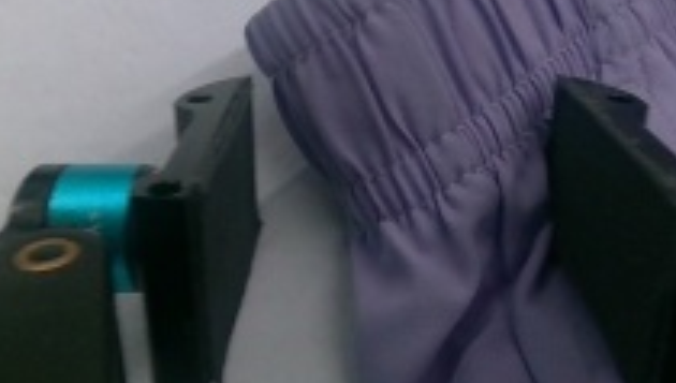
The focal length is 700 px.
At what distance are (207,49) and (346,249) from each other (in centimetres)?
4.7

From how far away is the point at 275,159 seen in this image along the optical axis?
3.87 inches

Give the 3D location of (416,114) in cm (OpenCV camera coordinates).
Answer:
(1.1, -1.1, 9.7)

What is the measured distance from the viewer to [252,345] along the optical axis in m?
0.103

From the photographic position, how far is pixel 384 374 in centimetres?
8.7

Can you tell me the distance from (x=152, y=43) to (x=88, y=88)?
0.013 m

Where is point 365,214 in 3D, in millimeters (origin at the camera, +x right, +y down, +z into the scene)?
(4, 3, 94)

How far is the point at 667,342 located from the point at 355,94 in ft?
0.159

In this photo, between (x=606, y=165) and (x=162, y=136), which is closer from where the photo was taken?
(x=606, y=165)

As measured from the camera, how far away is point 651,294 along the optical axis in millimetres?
76

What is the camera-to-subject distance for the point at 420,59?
98mm

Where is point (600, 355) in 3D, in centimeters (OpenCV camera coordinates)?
(3.4, 2.1, 9.1)

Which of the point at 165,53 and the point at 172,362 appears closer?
the point at 172,362

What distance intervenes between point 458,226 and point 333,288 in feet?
0.064

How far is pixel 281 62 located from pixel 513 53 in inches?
1.42

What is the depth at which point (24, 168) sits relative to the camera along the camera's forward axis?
0.107m

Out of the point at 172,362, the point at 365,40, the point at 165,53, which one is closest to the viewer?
the point at 172,362

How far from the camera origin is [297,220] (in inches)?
3.88

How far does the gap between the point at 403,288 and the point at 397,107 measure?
0.081ft

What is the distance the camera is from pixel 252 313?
105 mm

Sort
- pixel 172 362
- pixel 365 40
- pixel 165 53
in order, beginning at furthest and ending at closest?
1. pixel 165 53
2. pixel 365 40
3. pixel 172 362

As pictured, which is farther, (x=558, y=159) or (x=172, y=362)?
(x=558, y=159)

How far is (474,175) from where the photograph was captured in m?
0.098
